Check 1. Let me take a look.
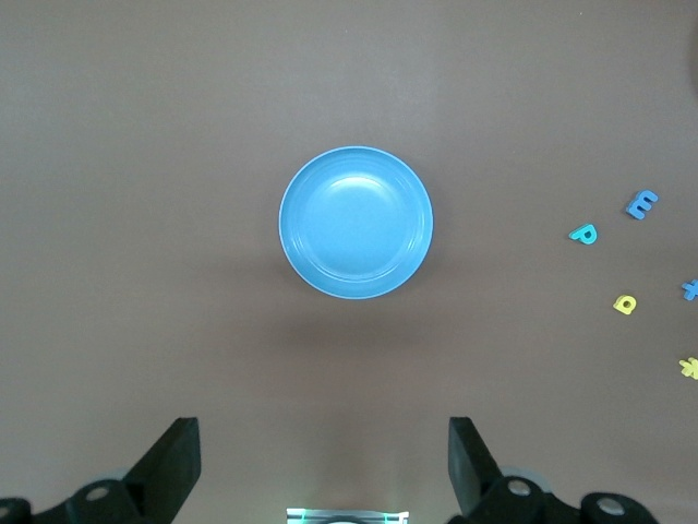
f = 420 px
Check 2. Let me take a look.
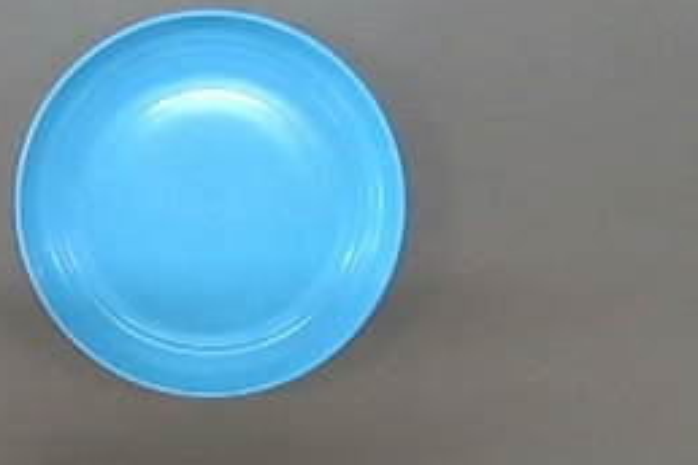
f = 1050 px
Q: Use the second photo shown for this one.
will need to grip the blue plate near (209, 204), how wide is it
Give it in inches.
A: Around 7.8 inches across.
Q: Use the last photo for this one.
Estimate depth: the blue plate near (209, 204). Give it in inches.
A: The blue plate near (209, 204) sits about 21.7 inches away.
